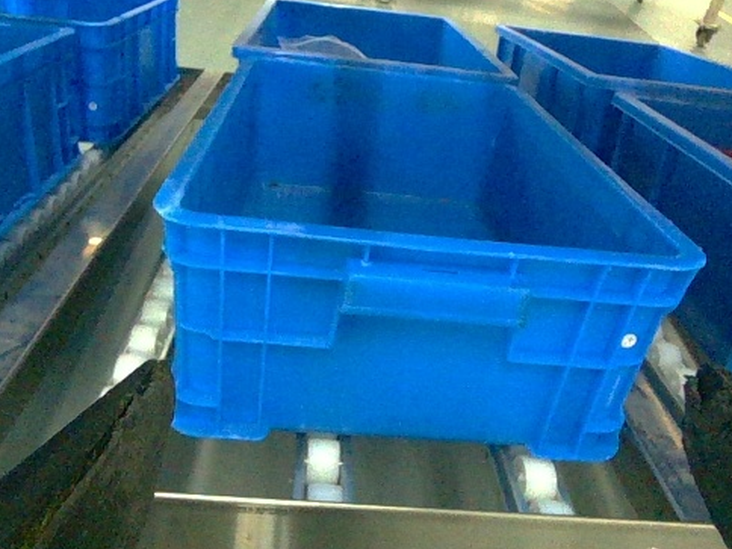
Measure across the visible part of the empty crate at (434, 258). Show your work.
Real size ≈ 29.8 cm
Edge pixels: (166, 242), (692, 274)
Size in the image = √((692 - 166)² + (274 - 242)²) = 527 px
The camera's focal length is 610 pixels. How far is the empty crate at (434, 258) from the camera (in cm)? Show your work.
Distance = focal length · real size / size in the image = 610 · 29.8 / 527 = 34.5 cm
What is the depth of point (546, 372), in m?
0.39
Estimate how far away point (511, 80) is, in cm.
73.6
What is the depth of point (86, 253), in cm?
57.5
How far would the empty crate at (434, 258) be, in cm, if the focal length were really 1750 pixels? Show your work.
Distance = focal length · real size / size in the image = 1750 · 29.8 / 527 = 99.0 cm
